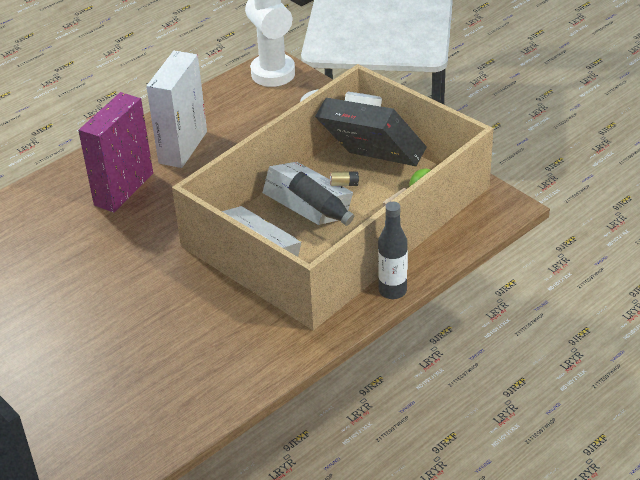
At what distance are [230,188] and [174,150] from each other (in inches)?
9.13

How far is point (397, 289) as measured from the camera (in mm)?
2629

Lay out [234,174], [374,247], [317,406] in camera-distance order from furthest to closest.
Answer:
[317,406] → [234,174] → [374,247]

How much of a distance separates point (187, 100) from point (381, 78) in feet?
1.50

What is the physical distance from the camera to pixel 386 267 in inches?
101.98

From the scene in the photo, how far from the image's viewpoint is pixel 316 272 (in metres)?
2.50

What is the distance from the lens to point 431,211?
2.75 metres

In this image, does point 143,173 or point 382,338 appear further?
point 382,338

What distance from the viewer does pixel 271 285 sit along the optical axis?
260.9 centimetres

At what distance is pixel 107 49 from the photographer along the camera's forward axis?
4.69 m

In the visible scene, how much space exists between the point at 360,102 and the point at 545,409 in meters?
1.01

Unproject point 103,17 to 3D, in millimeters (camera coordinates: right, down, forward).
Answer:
(-834, -858, 4860)

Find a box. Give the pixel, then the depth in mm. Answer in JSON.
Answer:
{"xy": [116, 151], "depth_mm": 2822}

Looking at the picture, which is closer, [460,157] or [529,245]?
[460,157]

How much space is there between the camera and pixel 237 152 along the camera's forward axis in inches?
109.45

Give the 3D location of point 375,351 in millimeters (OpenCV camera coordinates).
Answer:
(154, 310, 3500)

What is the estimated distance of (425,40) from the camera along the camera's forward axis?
382.1cm

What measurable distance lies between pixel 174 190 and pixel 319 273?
0.39 metres
